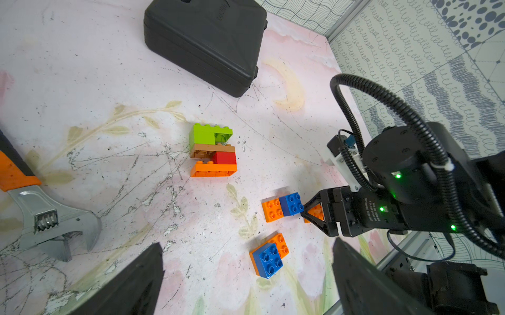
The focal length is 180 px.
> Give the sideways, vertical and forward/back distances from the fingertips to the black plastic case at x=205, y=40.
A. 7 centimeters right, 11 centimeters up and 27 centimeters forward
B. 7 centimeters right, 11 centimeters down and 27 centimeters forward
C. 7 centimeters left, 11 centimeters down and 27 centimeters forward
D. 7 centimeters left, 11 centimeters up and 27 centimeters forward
D.
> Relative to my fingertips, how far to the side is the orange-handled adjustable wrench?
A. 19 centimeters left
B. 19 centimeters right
A.
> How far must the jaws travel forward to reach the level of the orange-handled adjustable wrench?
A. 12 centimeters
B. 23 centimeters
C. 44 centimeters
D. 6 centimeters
D.
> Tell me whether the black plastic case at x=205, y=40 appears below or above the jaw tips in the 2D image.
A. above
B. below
A.
